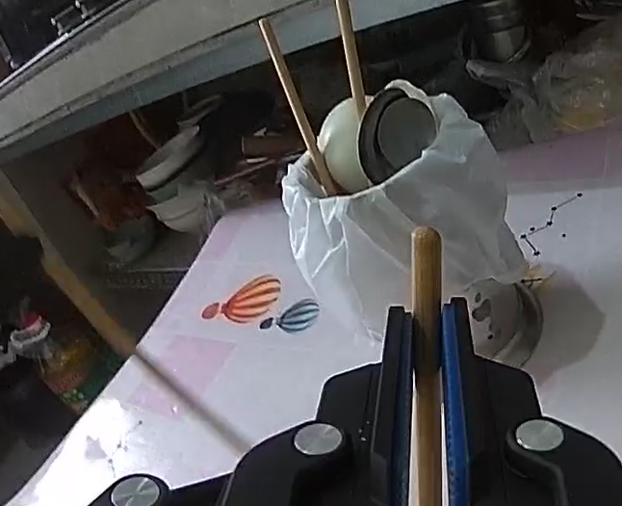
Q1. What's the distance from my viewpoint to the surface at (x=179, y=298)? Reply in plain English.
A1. The distance between the lens and the surface at (x=179, y=298) is 668mm.

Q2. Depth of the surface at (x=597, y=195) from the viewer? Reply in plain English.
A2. In this image, the depth of the surface at (x=597, y=195) is roughly 454mm.

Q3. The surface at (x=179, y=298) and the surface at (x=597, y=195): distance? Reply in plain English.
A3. Between the surface at (x=179, y=298) and the surface at (x=597, y=195), the distance is 456mm.

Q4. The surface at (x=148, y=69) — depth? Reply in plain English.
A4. Judging by eye, the surface at (x=148, y=69) is 593mm from the camera.

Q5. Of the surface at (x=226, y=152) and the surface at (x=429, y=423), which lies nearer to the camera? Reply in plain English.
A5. In the depth comparison of the surface at (x=226, y=152) and the surface at (x=429, y=423), the closer one is the surface at (x=429, y=423).

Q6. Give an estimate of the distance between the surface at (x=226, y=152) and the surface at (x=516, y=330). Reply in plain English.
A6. The actual distance between the surface at (x=226, y=152) and the surface at (x=516, y=330) is close to 798mm.

